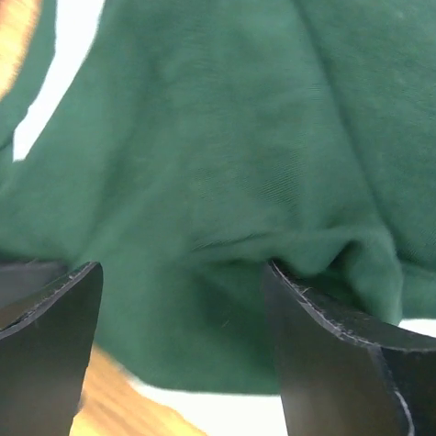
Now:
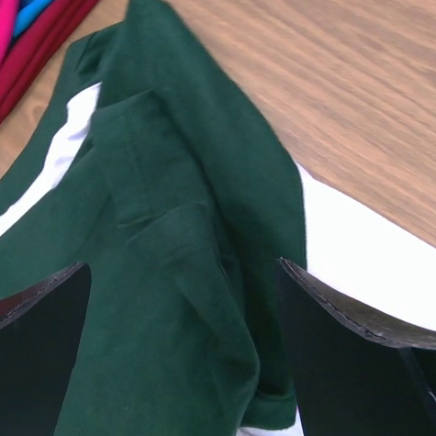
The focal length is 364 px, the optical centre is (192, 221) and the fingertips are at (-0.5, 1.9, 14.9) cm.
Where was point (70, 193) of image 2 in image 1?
[106, 60]
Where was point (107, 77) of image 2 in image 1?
out of view
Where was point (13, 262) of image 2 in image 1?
[53, 170]
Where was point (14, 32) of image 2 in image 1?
out of view
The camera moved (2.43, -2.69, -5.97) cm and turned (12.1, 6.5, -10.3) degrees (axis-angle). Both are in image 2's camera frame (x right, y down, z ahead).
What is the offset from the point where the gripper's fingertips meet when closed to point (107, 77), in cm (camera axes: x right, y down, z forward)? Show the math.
Match in image 1: out of view, so can't triangulate
Depth by eye ~ 23.7 cm
Right of the camera = (x - centre x) * depth / focal length = (107 - 192) * 23.7 / 364 = -5.5 cm
Down from the camera = (y - centre y) * depth / focal length = (77 - 221) * 23.7 / 364 = -9.4 cm
From the fingertips = (right, down, depth) - fingertips = (-5.5, -9.4, 23.7) - (-0.5, 1.9, 14.9) = (-5.0, -11.3, 8.8) cm
If I closed now, would that point be between the fingertips? no
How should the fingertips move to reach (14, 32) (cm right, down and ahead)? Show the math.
Match in image 1: out of view, so can't triangulate
Depth by eye ~ 26.6 cm
Right of the camera ~ -13.2 cm
Down from the camera ~ -14.0 cm
From the fingertips = (right, down, depth) - fingertips = (-13.2, -14.0, 26.6) - (-0.5, 1.9, 14.9) = (-12.7, -15.9, 11.7) cm
If I closed now, would that point be between the fingertips? no
